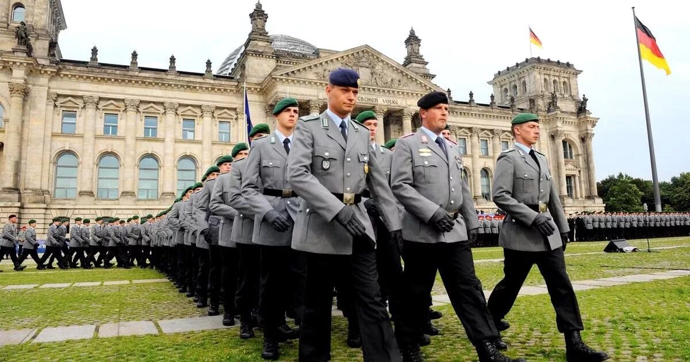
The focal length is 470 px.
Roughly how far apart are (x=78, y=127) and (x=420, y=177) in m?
40.7

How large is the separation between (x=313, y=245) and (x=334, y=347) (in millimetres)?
1881

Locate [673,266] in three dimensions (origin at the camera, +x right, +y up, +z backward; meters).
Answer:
(8.26, -2.17, -11.76)

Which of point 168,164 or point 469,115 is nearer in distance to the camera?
point 168,164

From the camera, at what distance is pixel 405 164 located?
4.59 meters

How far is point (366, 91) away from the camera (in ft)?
147

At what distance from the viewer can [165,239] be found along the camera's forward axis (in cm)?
1478

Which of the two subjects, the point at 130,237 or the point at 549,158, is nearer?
the point at 130,237

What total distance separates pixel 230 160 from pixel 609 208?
8278 centimetres

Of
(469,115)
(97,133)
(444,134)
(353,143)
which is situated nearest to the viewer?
(353,143)

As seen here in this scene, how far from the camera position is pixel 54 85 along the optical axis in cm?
3753

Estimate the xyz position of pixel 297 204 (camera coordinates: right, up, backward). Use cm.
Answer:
(-50, -25, -493)

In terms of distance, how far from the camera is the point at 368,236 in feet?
11.8

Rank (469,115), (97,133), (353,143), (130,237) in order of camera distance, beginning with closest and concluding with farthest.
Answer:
1. (353,143)
2. (130,237)
3. (97,133)
4. (469,115)

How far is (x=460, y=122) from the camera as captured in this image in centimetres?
5278

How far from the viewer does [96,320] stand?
6.82m

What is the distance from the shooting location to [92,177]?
124 feet

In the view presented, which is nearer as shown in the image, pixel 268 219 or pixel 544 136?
pixel 268 219

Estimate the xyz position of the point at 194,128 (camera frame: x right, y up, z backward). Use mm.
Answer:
(-13512, 4658, -41781)

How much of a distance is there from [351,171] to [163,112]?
133 ft

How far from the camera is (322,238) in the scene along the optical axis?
3613mm

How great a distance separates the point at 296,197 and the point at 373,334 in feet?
6.68

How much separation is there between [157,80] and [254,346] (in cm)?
3975
